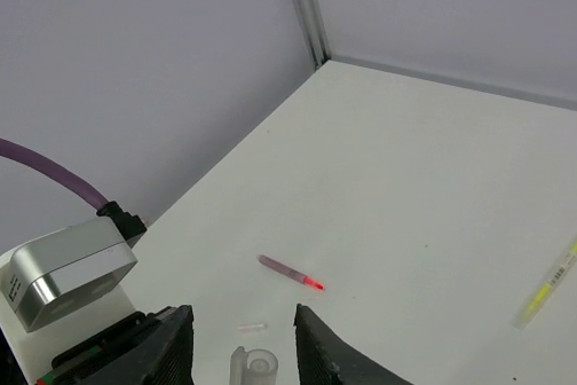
Operator: Going sideways from the right border of the picture to the slim dark purple plastic pen at (269, 262), would the path cross the yellow pen at (564, 265)'s horizontal position?
Robot: yes
Operator: If grasping right here misses the yellow pen at (564, 265), was the gripper too far to the left or right in the camera view?
Robot: left
